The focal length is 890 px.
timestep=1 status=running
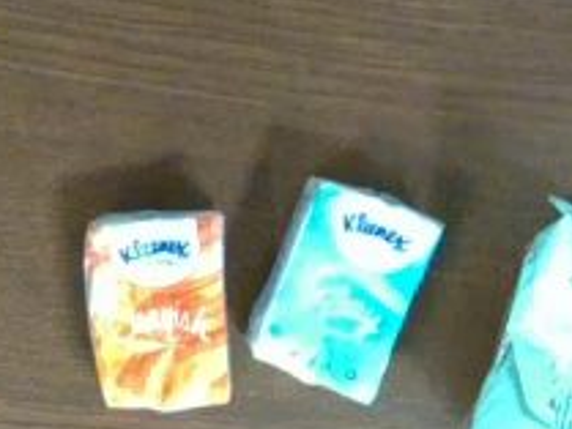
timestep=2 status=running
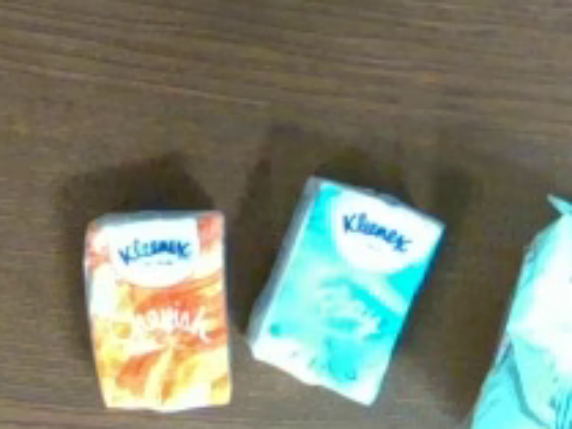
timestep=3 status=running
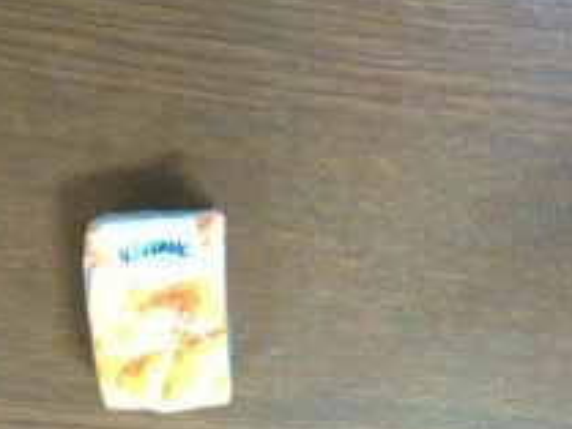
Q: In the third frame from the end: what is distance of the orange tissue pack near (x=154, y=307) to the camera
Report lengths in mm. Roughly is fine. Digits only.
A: 344
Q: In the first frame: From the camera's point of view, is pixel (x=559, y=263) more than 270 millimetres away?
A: yes
